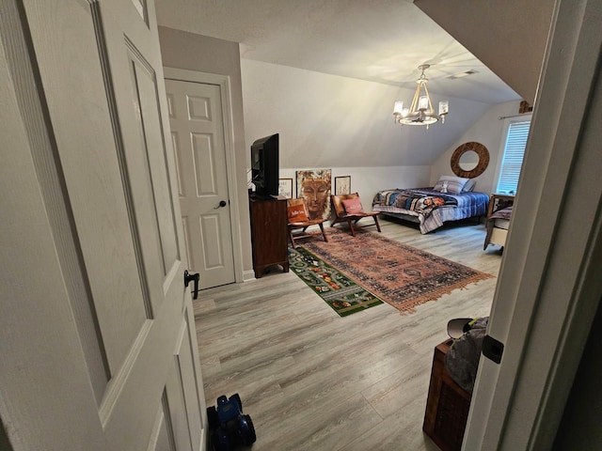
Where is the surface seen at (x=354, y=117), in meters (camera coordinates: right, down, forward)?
(0.86, -1.73, 4.04)

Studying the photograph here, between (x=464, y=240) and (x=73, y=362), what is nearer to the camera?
(x=73, y=362)

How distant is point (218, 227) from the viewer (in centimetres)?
268

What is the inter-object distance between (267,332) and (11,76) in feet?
6.96

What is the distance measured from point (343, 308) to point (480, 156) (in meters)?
5.11

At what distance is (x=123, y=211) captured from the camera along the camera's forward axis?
50cm

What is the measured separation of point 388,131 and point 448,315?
11.3 ft

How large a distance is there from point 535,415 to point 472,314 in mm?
2080

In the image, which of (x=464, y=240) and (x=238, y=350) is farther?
(x=464, y=240)

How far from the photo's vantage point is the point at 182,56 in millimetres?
2170

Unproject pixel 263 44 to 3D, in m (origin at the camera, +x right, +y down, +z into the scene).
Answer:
(-0.36, -1.74, 2.40)

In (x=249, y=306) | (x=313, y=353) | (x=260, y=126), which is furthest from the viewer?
(x=260, y=126)

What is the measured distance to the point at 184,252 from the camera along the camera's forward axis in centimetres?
105

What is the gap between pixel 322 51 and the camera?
2561mm

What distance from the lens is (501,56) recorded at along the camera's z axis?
1.95m

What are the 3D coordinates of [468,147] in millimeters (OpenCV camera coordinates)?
(3733, -1746, 5578)

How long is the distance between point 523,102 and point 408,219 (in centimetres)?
291

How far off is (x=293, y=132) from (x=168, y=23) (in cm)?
211

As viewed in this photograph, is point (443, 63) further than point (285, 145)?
No

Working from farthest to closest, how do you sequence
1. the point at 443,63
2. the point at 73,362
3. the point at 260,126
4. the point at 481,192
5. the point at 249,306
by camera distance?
the point at 481,192 → the point at 260,126 → the point at 443,63 → the point at 249,306 → the point at 73,362

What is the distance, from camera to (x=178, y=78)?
218 centimetres

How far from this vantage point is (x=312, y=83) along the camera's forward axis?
10.7 ft

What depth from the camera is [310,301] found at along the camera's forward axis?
100 inches
